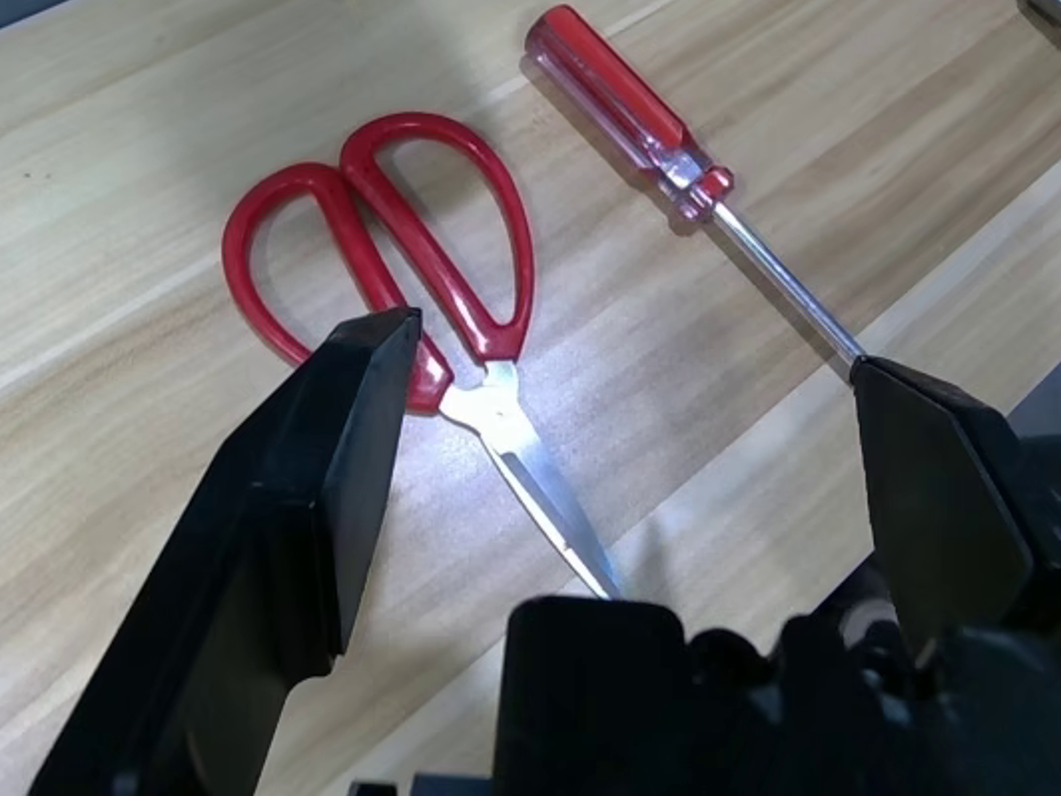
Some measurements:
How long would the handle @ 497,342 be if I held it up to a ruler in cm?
approximately 8cm
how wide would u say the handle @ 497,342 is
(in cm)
approximately 4cm
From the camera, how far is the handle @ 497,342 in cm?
approximately 23cm
